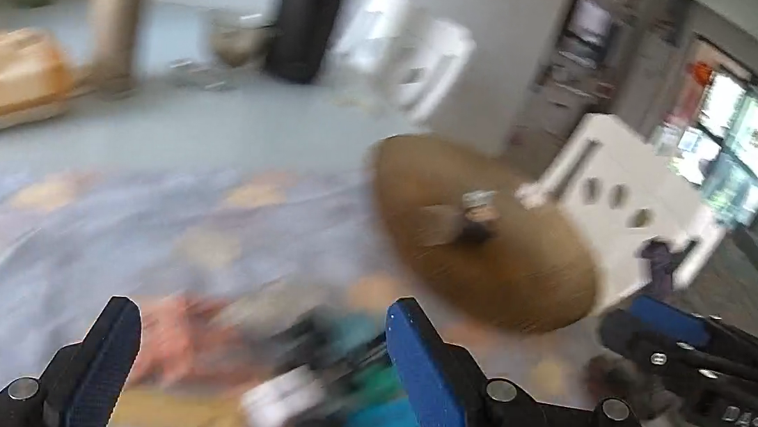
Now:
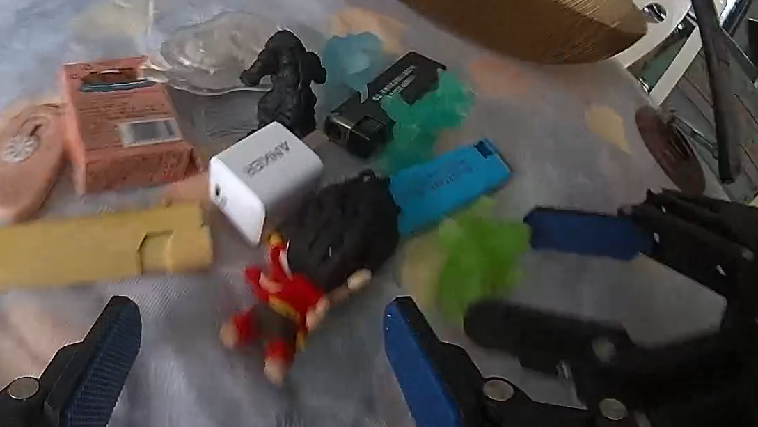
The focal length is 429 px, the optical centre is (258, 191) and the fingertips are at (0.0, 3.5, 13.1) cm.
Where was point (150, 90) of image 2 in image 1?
[222, 331]
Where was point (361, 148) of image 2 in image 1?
[343, 391]
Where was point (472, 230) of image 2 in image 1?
out of view
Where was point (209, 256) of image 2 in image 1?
out of view
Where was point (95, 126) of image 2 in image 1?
[183, 350]
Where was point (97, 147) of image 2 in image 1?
[181, 365]
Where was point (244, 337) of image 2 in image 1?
out of view
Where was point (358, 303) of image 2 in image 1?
out of view
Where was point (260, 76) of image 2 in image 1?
[290, 335]
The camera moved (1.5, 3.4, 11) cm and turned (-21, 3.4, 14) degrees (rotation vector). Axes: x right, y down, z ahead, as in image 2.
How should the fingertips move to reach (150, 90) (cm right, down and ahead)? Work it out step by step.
In image 1: (222, 331)
Lens distortion: too large to triangulate
Depth: about 15.8 cm
Right of the camera: about -4.1 cm
Down from the camera: about -3.9 cm
From the fingertips = (right, down, depth) - fingertips = (-4.1, -3.9, 15.8) - (0.0, 3.5, 13.1) = (-4.1, -7.4, 2.7) cm
Between the fingers? no
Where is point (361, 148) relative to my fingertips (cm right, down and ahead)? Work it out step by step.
In image 1: (343, 391)
Lens distortion: too large to triangulate
Depth: about 17.1 cm
Right of the camera = (x - centre x) * depth / focal length = (361 - 258) * 17.1 / 429 = 4.1 cm
Down from the camera = (y - centre y) * depth / focal length = (148 - 191) * 17.1 / 429 = -1.7 cm
From the fingertips = (right, down, depth) - fingertips = (4.1, -1.7, 17.1) - (0.0, 3.5, 13.1) = (4.1, -5.2, 4.0) cm
Between the fingers? no
